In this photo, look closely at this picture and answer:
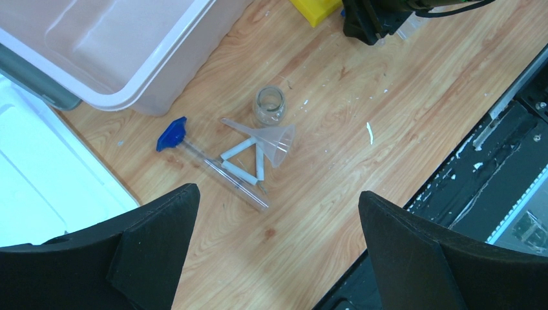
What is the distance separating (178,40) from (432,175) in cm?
39.0

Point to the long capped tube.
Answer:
[220,172]

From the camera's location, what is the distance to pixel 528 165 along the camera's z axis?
16.75 inches

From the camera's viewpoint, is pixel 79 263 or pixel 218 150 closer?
pixel 79 263

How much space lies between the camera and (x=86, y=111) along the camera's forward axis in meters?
0.394

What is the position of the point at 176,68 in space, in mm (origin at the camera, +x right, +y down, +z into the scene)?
(-119, -103, 322)

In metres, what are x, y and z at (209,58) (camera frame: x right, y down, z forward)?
(-0.104, -0.148, 0.414)

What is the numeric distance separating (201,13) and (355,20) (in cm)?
21.1

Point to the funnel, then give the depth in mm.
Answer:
(274, 139), 397 mm

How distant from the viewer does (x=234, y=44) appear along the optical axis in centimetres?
41.9

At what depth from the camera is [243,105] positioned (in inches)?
16.12

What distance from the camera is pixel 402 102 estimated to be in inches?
16.81

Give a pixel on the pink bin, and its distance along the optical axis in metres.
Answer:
[187, 61], 0.339 metres

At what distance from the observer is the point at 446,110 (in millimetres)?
430

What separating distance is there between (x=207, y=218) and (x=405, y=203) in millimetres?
287

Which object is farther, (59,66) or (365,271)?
(365,271)

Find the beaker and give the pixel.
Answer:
(269, 105)

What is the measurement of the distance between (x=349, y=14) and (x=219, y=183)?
11.51 inches

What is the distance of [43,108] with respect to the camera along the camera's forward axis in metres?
0.384

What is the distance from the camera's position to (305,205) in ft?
1.313

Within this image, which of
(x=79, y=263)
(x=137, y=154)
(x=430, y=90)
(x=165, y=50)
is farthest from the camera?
(x=430, y=90)
